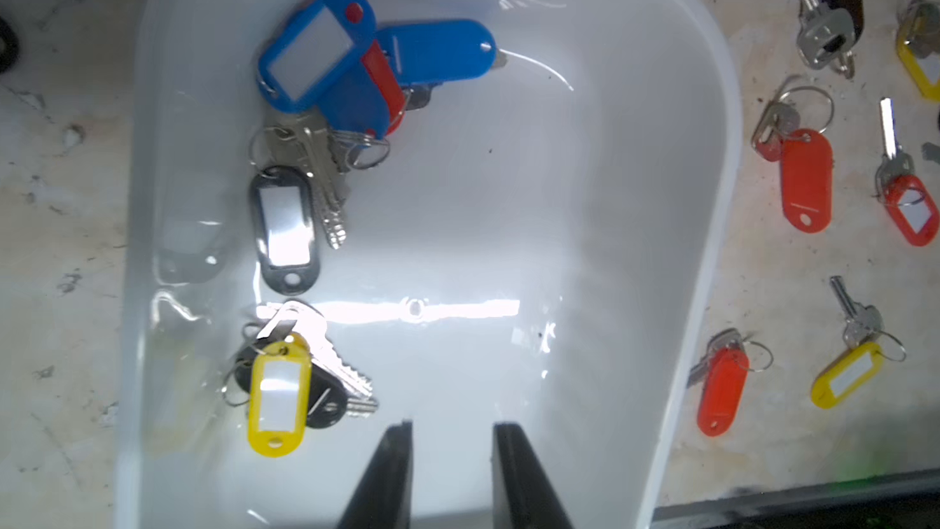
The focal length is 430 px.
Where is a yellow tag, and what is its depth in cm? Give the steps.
Position in the image: (858, 365)
Edges: (813, 402), (879, 348)
Apparent size = √((879 − 813)² + (402 − 348)²) = 85 px
Actual size ≈ 5.0 cm
Distance from the camera = focal length × actual size ÷ apparent size = 430 × 5.0 ÷ 85 = 25.3 cm
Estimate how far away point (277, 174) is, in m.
0.16
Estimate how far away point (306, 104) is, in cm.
15.3
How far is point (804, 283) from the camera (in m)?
0.23
